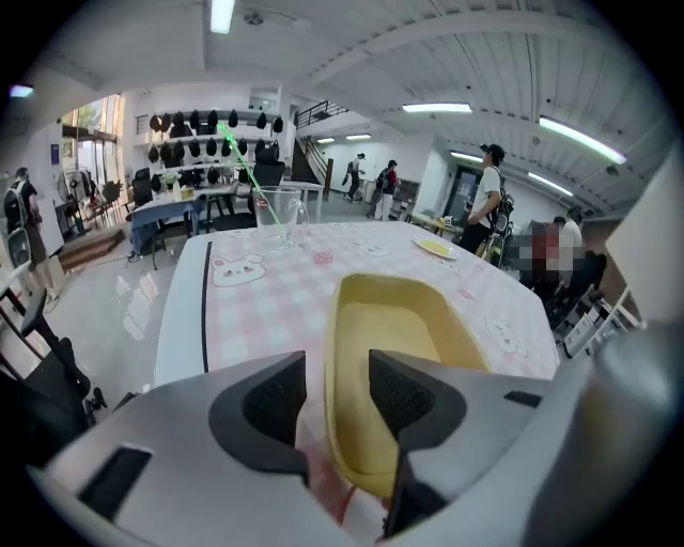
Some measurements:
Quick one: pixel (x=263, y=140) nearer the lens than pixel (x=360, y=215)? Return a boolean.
true

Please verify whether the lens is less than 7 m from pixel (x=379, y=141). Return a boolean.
true

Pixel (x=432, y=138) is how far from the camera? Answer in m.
around 3.32 m

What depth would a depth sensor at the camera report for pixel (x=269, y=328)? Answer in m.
around 0.14 m

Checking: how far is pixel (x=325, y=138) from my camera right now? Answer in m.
around 5.04 m

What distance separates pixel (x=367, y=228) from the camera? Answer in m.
around 0.49 m

